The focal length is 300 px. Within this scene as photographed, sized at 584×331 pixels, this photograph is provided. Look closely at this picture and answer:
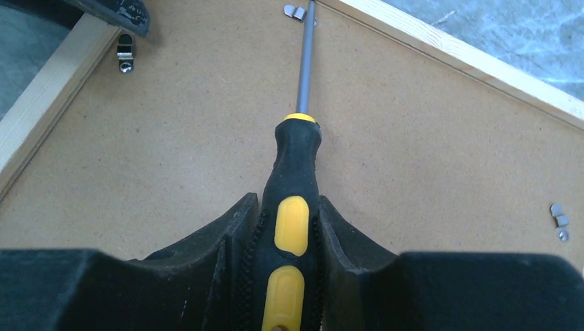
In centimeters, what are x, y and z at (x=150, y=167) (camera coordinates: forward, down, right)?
(15.4, 0.2, -7.6)

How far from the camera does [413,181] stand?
0.571ft

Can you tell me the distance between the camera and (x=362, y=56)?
0.614 ft

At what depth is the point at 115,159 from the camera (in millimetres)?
152

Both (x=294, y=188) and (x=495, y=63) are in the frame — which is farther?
(x=495, y=63)

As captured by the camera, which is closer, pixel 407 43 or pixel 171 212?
pixel 171 212

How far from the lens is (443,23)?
0.708 ft

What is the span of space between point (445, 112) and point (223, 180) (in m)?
0.142

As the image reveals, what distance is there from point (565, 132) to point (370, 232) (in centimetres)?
15.7

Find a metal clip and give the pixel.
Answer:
(296, 12)

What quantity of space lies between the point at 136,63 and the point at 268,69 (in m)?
0.073

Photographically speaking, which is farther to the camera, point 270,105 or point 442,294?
point 270,105

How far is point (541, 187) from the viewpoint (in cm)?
18.6

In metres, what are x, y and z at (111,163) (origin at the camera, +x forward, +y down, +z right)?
(0.152, -0.001, -0.095)

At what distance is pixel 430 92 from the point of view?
18.9 centimetres

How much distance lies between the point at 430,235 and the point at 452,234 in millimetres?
14

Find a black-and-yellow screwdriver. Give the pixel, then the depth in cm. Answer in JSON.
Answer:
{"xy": [296, 165], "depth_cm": 11.9}

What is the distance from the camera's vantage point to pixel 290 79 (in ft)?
0.579

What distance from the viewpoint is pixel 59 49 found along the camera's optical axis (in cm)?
15.5
